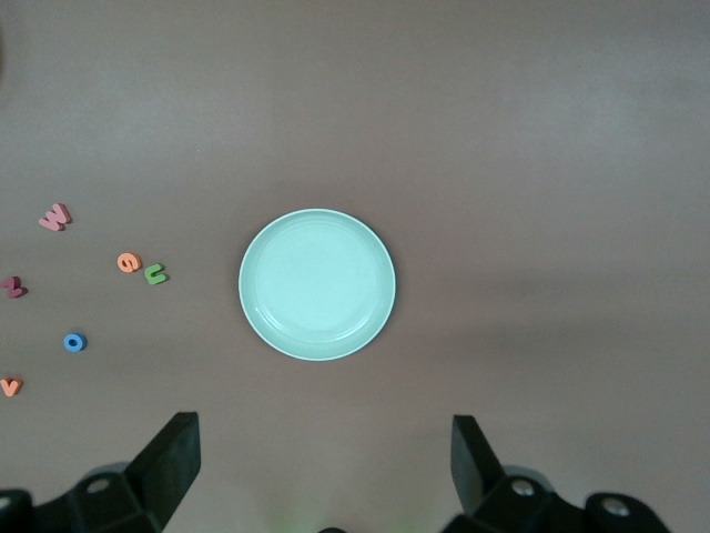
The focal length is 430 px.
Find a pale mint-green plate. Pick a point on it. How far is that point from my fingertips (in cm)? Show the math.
Where the fingertips would meet: pixel (329, 424), depth ≈ 16.4 cm
Pale mint-green plate: pixel (316, 272), depth ≈ 56.1 cm
Ahead = object depth - fingertip depth = 56.1 - 16.4 = 39.7 cm
Right of the fingertips ≈ -4.3 cm
Down from the fingertips ≈ -5.4 cm
Distance = √(ahead² + right² + down²) = √(39.7² + (-4.3)² + (-5.4)²) = 40.3 cm
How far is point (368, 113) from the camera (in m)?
0.528
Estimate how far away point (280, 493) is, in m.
0.633
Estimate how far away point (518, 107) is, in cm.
52.9
